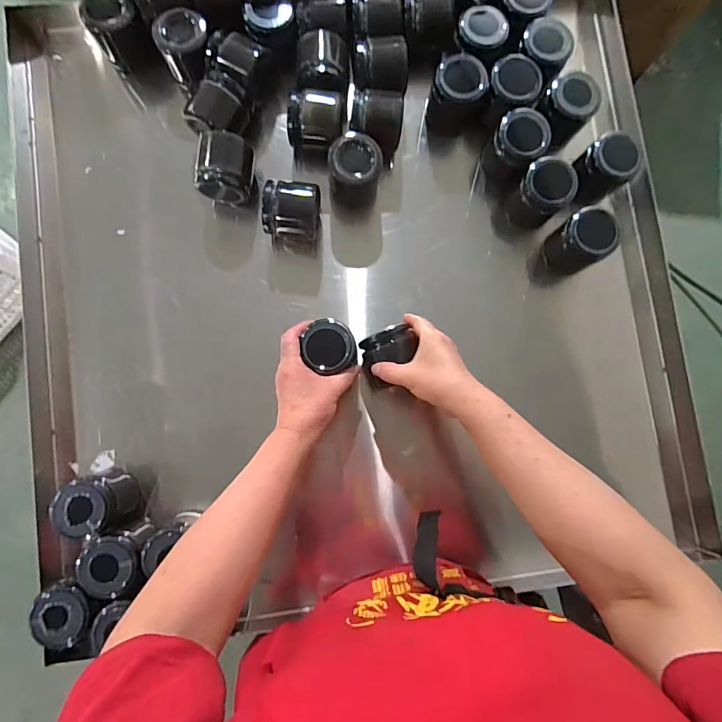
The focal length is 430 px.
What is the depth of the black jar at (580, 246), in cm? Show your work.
Edge pixels: (541, 261), (617, 222)
Physical size ≈ 11.1 cm
Size in pixels = √((617 - 541)² + (261 - 222)²) = 85 px
Distance = focal length · physical size / size in pixels = 430 · 11.1 / 85 = 56.2 cm
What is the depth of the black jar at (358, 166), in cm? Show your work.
Edge pixels: (355, 132), (355, 210)
Physical size ≈ 10.1 cm
Size in pixels = 210 - 132 = 78 px
Distance = focal length · physical size / size in pixels = 430 · 10.1 / 78 = 55.7 cm
